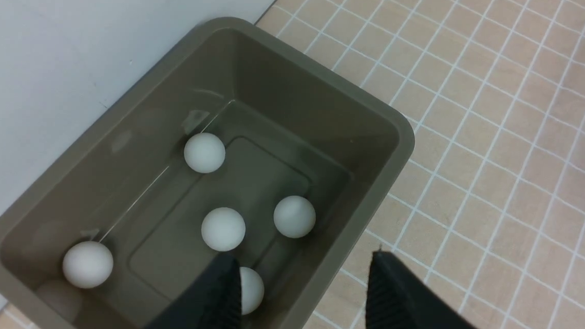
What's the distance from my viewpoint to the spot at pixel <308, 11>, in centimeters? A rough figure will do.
approx. 58 centimeters

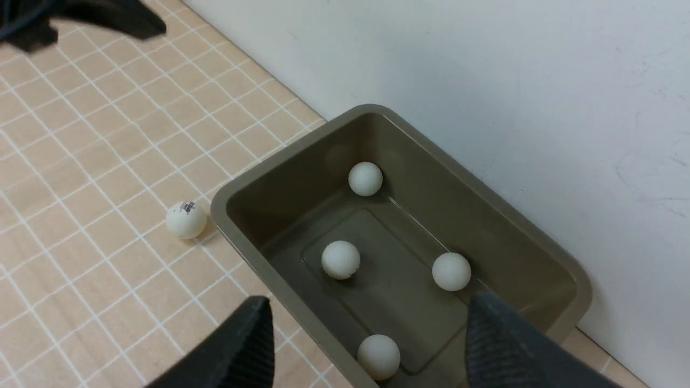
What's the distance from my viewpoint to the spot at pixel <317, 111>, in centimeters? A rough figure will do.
approx. 65 centimeters

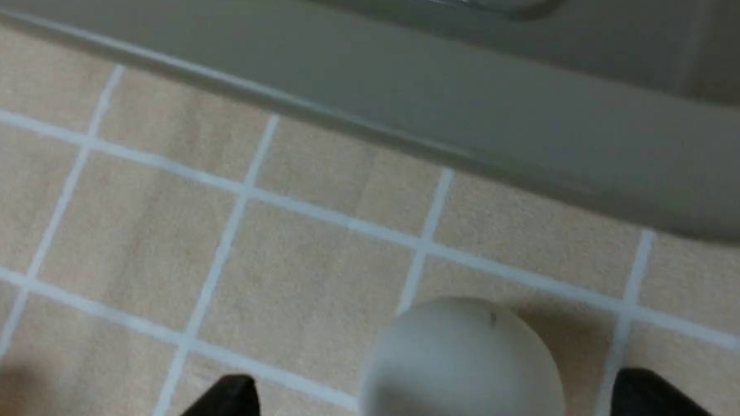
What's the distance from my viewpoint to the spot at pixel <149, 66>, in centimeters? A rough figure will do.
approx. 10 centimeters

